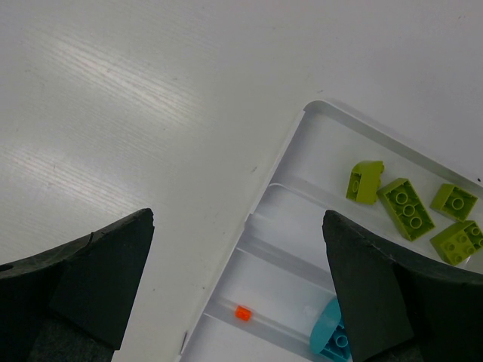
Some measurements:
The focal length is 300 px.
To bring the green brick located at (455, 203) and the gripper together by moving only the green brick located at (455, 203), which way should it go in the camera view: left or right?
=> left
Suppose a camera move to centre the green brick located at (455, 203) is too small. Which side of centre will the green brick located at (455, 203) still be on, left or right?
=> right
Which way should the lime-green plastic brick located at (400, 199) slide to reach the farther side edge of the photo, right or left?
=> left
